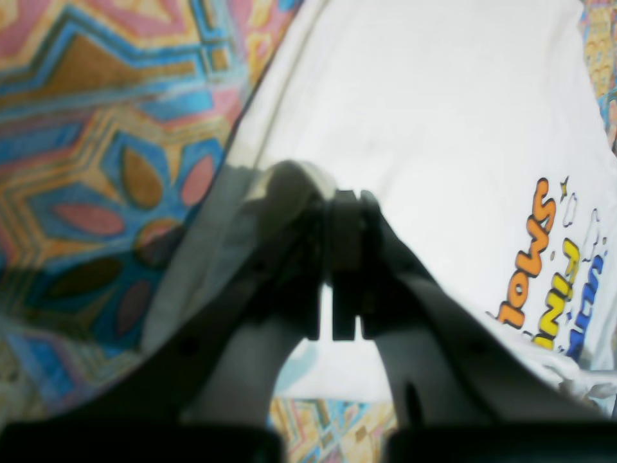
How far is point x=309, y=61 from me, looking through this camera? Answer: The depth is 0.136 m.
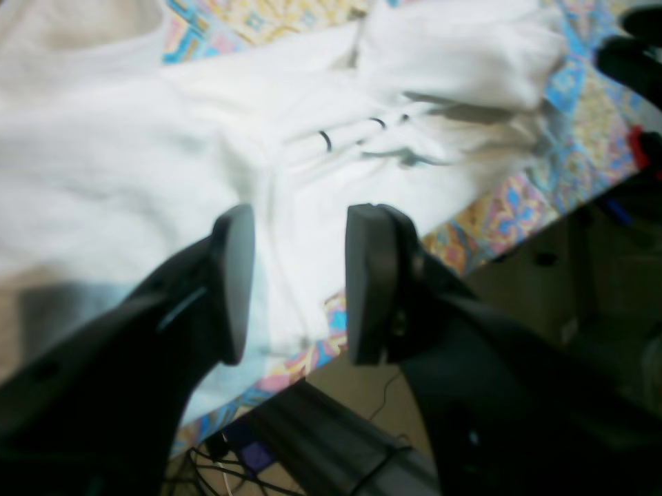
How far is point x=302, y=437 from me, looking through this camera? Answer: The depth is 0.333 m.
